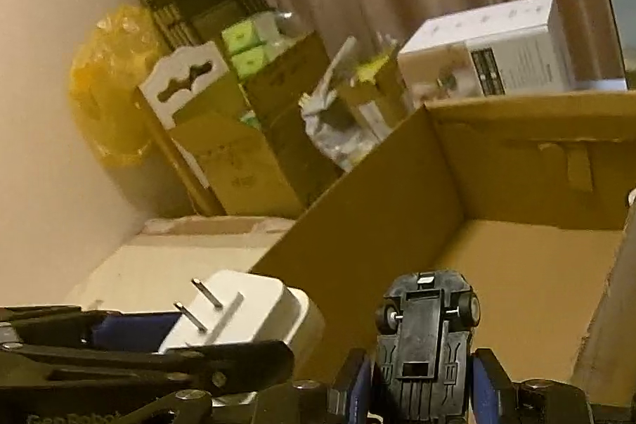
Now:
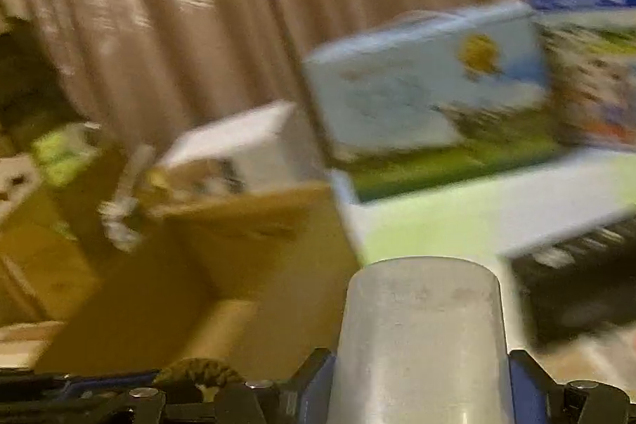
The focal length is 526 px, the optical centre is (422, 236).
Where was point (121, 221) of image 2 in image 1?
[317, 115]
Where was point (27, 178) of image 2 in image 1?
[210, 67]
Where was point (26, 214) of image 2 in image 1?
[208, 103]
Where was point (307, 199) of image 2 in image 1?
[631, 109]
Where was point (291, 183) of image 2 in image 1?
[561, 88]
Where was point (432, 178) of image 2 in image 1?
out of view
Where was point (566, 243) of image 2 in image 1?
out of view
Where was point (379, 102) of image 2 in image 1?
out of view
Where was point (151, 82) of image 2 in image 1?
out of view
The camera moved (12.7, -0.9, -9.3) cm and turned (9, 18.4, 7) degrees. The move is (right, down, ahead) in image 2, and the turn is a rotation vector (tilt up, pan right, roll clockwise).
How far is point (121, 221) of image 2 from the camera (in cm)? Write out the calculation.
Match in image 1: (317, 115)
Lens distortion: too large to triangulate
Depth by eye ≈ 115.6 cm
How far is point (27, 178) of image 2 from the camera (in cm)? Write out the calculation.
Match in image 1: (210, 67)
Lens distortion: too large to triangulate
Depth by eye ≈ 131.1 cm
